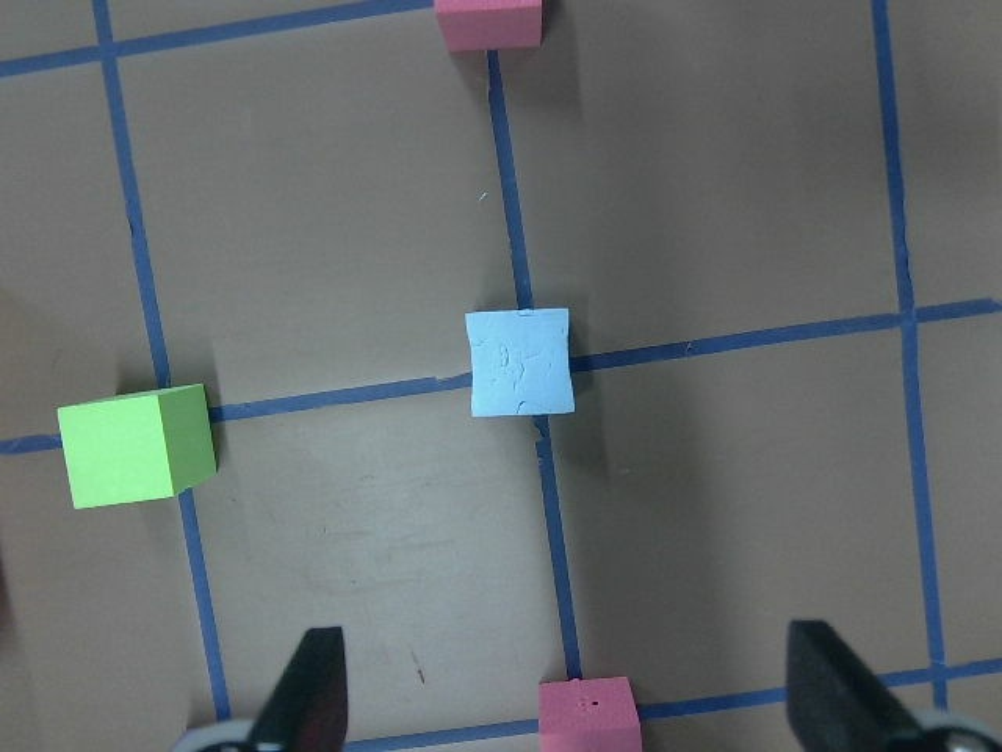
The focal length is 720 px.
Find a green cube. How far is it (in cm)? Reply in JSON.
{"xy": [133, 447], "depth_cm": 42.8}
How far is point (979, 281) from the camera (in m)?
0.46
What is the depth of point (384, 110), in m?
0.46
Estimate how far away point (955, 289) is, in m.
0.46
